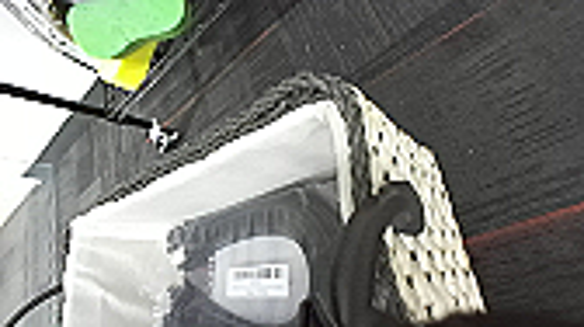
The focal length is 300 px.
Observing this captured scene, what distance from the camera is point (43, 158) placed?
148.1 centimetres

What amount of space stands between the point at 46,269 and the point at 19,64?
990 mm

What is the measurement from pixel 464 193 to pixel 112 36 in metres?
0.69

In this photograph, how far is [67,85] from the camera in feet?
3.76

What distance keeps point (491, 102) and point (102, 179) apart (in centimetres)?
131.6

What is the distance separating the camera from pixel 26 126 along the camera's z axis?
1.28 m

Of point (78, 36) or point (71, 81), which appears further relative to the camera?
point (71, 81)

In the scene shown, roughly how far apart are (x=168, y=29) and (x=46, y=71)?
2.572 feet

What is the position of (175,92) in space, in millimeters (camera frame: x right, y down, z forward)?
(-355, -242, 994)

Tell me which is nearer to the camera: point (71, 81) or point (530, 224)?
point (530, 224)

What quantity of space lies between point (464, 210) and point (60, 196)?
1.70m

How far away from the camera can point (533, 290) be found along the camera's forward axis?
0.40m

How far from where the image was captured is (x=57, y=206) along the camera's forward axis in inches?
58.34

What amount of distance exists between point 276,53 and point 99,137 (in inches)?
37.95

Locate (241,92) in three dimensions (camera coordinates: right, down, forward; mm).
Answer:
(-111, -195, 803)

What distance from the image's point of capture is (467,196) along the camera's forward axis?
0.47 meters

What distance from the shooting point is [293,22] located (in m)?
0.72

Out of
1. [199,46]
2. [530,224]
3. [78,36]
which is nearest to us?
[530,224]

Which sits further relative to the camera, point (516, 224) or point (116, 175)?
point (116, 175)

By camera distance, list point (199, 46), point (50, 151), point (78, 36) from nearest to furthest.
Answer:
point (78, 36) < point (199, 46) < point (50, 151)

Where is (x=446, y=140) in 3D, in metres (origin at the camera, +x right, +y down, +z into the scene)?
(0.265, -0.041, 0.492)

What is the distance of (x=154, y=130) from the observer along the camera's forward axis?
880mm

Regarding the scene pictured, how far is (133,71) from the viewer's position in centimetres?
69.4
